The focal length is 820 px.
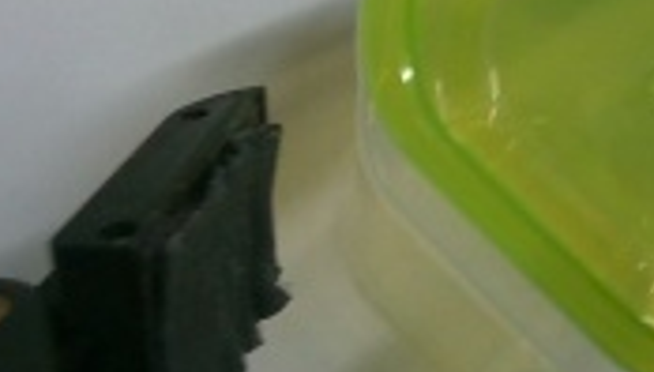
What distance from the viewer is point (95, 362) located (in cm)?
7.6

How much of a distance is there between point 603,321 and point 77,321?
0.059 meters

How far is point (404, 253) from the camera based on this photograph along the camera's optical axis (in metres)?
0.169

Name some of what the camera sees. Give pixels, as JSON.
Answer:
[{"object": "container", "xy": [576, 140]}]

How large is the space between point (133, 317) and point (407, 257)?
3.93 inches

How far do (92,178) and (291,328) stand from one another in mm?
46

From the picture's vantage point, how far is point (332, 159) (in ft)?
0.575

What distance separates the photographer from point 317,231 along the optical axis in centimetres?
16.5

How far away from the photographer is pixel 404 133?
10.5cm

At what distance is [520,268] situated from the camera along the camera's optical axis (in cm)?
9.9

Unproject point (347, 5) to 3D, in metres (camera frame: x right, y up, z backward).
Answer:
(0.006, 0.045, -0.200)

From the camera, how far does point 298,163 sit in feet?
0.566

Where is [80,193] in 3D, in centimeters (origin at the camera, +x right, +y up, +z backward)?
(-4.4, -0.1, -15.6)

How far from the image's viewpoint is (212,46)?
0.182 metres
